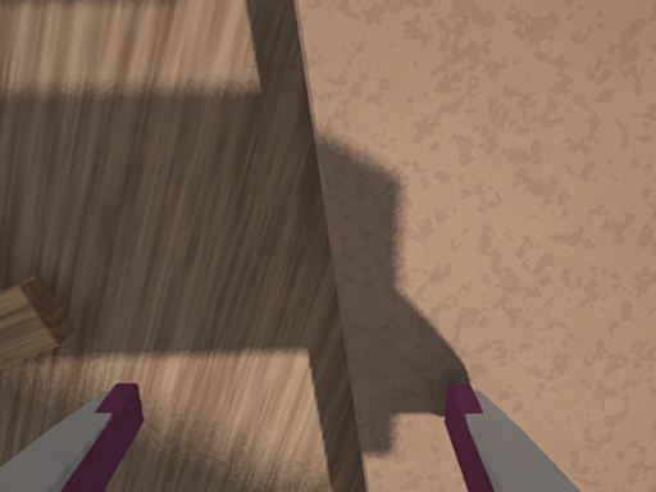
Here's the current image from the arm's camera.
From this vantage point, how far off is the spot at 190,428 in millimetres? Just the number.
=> 162
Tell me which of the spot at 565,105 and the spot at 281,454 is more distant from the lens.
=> spot at 281,454
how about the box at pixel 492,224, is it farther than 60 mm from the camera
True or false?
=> true
